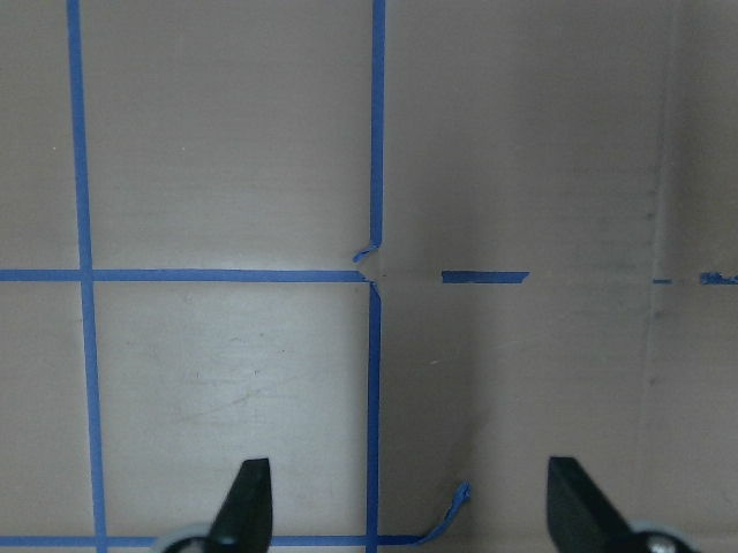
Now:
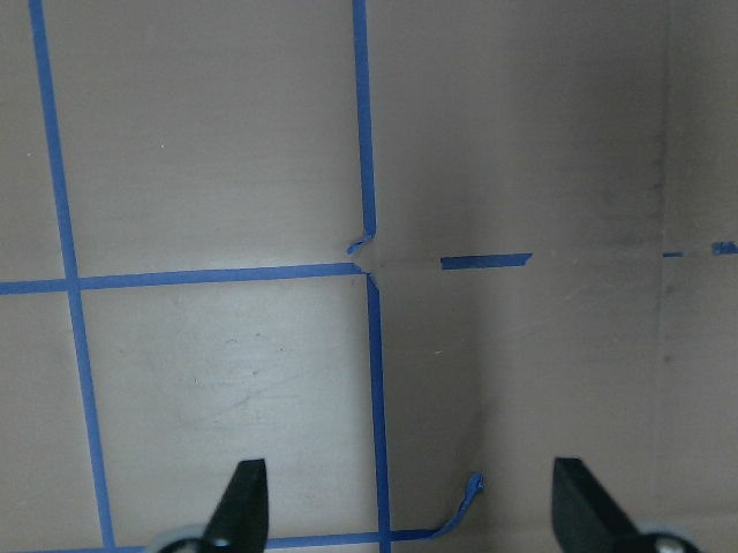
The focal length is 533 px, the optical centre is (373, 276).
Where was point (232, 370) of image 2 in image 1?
[234, 368]
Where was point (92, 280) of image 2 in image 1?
[106, 272]
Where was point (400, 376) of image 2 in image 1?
[396, 383]
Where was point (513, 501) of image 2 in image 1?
[499, 512]
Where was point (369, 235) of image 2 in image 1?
[375, 245]
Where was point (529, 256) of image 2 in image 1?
[527, 274]
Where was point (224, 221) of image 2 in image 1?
[237, 224]
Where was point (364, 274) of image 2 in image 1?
[368, 283]
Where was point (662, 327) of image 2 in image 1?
[649, 351]
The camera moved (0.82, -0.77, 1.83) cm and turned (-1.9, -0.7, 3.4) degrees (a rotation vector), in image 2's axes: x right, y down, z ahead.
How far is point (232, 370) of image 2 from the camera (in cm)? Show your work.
In image 1: (234, 368)
Lens distortion: small
Corrected for the turn = (234, 368) rotated by (1.9, 0.7, -3.4) degrees = (247, 357)
Parallax in x = 247 − 232 = 15 px
Pixels from centre = 247 − 373 = -126 px
Depth = (focal length × move right − pixels from centre × move ahead) / parallax = (533 × 0.82 − (-126) × 1.83) / 15 = (437.06 − (-230.58)) / 15 = 667.64 / 15 = 44.5 cm
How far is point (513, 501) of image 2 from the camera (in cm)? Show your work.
In image 1: (499, 512)
Lens distortion: small
Corrected for the turn = (499, 512) rotated by (1.9, 0.7, -3.4) degrees = (517, 484)
Parallax in y = 484 − 501 = -17 px
Pixels from centre = 484 − 276 = 208 px
Depth = (focal length × move down − pixels from centre × move ahead) / parallax = (533 × (-0.77) − 208 × 1.83) / (-17) = (-410.41 − 380.64) / (-17) = -791.05 / (-17) = 46.5 cm
